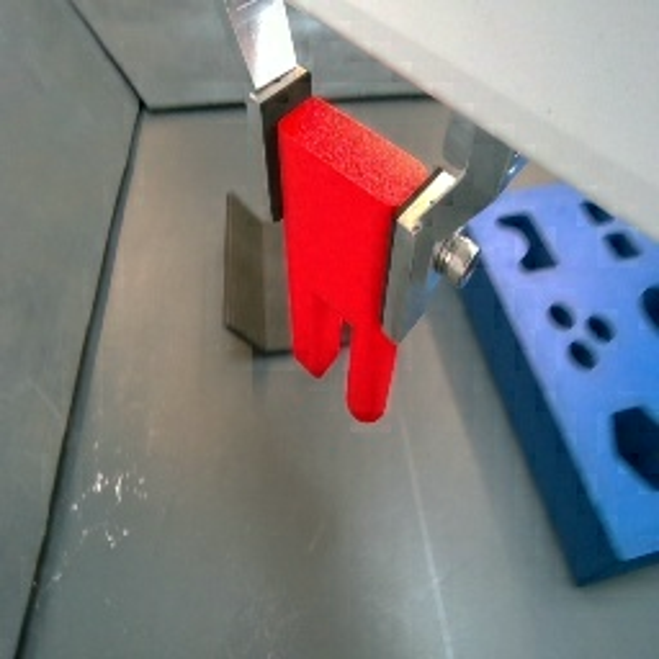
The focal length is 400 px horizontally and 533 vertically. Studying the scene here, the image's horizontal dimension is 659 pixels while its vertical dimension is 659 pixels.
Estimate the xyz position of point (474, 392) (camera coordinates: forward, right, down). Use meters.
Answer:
(0.319, 0.122, 0.038)

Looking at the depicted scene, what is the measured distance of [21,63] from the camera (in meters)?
0.381

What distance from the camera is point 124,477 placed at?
0.286 m

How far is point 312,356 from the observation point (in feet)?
0.625

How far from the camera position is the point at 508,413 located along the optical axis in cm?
30.8

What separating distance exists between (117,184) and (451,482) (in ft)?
1.284

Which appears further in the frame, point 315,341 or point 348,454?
point 348,454

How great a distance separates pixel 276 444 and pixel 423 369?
0.417 ft

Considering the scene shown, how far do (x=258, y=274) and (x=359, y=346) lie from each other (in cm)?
21.7

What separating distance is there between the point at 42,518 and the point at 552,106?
12.53 inches

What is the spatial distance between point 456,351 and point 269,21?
0.265 meters

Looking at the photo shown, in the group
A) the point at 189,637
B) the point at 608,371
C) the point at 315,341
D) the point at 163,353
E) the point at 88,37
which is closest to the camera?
the point at 315,341

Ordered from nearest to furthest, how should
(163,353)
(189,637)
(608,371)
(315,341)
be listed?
1. (315,341)
2. (189,637)
3. (608,371)
4. (163,353)

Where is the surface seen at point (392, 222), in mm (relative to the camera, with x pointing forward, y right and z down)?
(117, 21, -23)

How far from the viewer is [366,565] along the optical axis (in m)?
0.260

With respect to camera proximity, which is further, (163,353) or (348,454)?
(163,353)

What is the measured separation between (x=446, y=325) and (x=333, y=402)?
11.5 cm

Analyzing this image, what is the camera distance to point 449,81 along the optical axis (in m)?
0.076

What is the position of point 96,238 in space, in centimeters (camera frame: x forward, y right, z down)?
(37.5, -21.2, -6.5)

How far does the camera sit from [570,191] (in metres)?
0.358

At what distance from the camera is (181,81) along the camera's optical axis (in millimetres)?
496

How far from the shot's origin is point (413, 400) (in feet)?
1.037

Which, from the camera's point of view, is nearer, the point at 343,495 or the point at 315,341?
the point at 315,341
